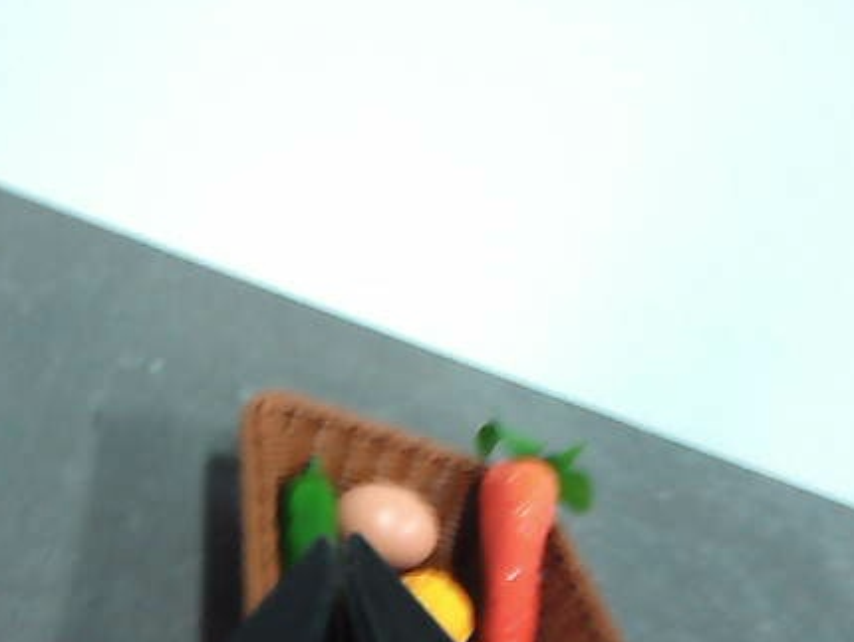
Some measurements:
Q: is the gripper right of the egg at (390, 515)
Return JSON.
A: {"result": false}
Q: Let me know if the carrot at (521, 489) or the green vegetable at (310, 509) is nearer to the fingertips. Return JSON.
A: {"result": "green vegetable"}
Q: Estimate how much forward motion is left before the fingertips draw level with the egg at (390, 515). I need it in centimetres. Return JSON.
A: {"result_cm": 31.5}
